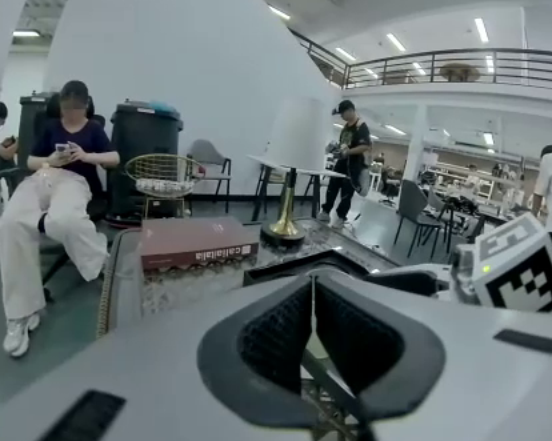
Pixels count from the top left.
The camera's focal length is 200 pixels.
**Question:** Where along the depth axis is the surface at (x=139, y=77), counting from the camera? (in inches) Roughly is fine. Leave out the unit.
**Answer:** 64

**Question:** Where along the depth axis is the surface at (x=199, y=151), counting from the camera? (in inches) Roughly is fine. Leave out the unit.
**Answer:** 88

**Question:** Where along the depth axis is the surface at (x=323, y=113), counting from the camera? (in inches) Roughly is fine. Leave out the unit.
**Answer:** 17

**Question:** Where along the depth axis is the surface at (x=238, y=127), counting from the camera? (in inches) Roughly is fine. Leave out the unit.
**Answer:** 96

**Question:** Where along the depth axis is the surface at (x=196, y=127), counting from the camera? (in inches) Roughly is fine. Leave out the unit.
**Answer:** 86

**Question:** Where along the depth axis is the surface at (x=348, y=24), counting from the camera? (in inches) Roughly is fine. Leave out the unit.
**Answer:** 169

